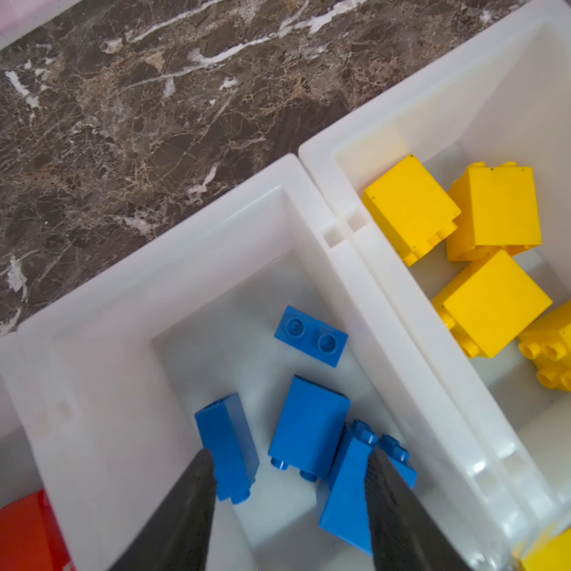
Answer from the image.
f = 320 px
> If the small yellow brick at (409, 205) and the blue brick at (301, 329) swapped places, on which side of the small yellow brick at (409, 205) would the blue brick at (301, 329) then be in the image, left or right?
right
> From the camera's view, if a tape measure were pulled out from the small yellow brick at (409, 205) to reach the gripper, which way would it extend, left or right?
left
